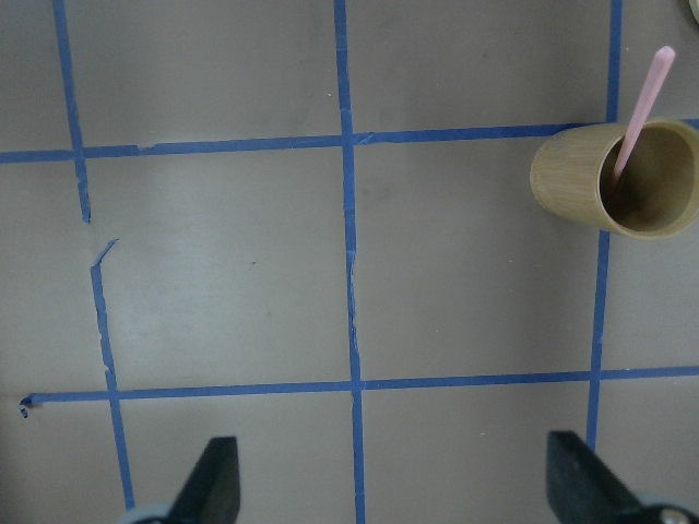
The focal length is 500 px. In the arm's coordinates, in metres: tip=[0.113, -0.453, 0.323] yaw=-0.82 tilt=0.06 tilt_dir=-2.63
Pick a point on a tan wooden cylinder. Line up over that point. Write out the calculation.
Tan wooden cylinder: pixel (653, 202)
Where the gripper would land: (369, 272)
Offset right in the picture ≈ 0.226 m
Offset up in the picture ≈ 0.065 m
Picture right, in the arm's axes = (cos(yaw), sin(yaw)) = (cos(-0.82), sin(-0.82)) = (0.682, -0.731)
Picture up, in the arm's axes = (-sin(yaw), cos(yaw)) = (0.731, 0.682)
Move = offset right * picture right + offset up * picture up = 0.226 * (0.682, -0.731) + 0.065 * (0.731, 0.682) = (0.202, -0.121) m
Target = tip + move = (0.113, -0.453) + (0.202, -0.121) = (0.315, -0.574) m
Length of the move = sqrt(0.202^2 + (-0.121)^2) = 0.235 m
Lined up already (within 0.02 m)? 0.235 >= 0.02, so no
